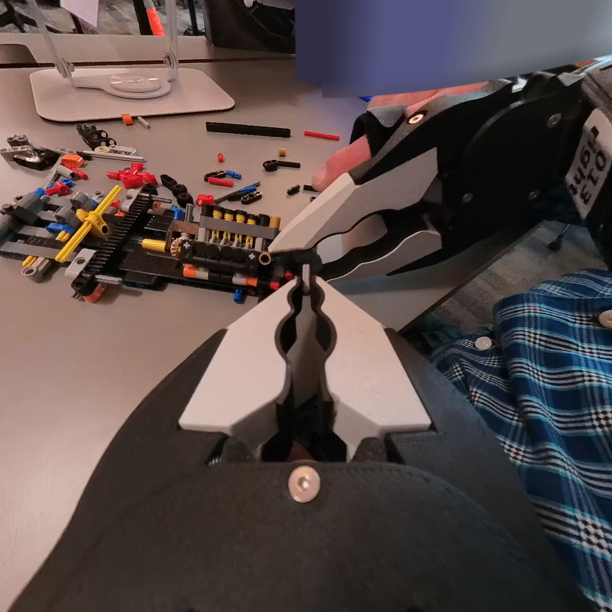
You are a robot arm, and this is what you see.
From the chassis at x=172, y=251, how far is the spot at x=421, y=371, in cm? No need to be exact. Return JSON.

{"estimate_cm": 15}

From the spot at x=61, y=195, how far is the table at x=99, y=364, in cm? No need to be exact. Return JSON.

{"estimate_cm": 17}

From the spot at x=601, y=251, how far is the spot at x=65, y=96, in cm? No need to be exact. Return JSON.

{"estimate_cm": 52}

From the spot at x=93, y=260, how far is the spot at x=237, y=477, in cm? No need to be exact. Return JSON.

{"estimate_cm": 18}

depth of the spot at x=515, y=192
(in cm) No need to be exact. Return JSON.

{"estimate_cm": 15}

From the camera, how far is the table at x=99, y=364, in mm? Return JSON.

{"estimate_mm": 142}

